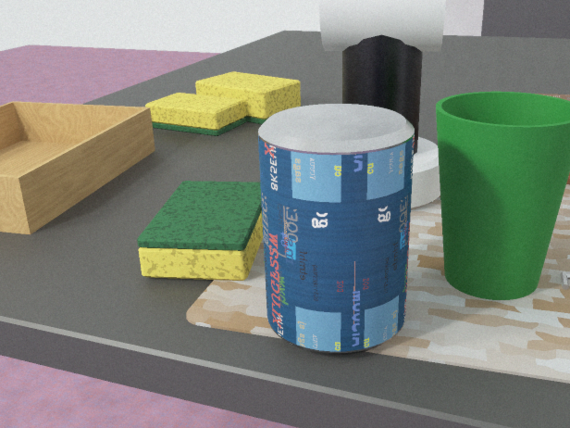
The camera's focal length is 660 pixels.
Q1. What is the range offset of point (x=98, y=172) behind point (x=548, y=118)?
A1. ~184 millimeters.

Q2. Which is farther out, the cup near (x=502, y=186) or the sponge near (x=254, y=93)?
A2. The sponge.

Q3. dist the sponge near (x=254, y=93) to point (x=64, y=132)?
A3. ~201 millimeters.

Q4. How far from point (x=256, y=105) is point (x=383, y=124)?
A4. ~433 millimeters.

